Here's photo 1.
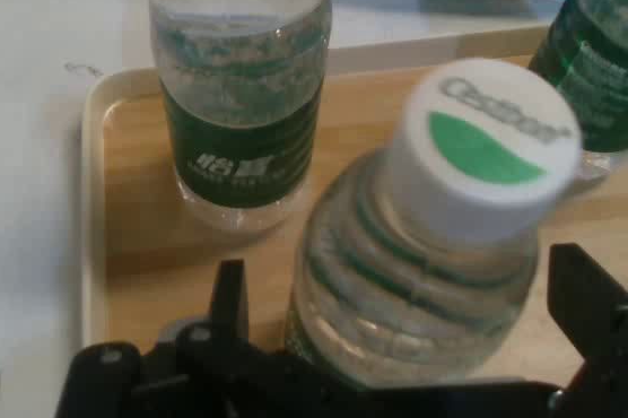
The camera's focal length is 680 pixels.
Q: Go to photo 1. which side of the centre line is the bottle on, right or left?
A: right
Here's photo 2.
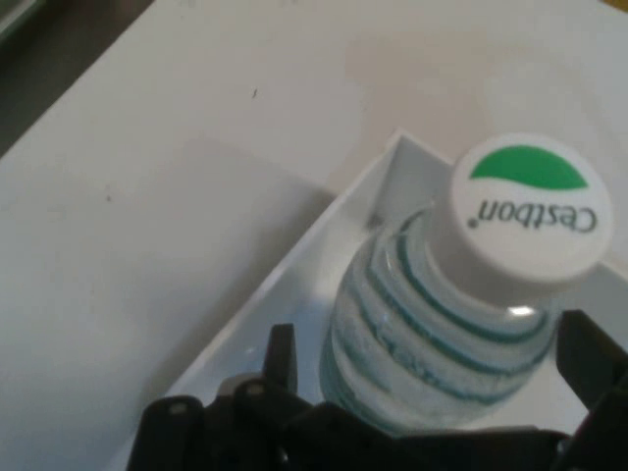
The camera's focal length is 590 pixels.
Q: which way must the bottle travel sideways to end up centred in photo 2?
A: left
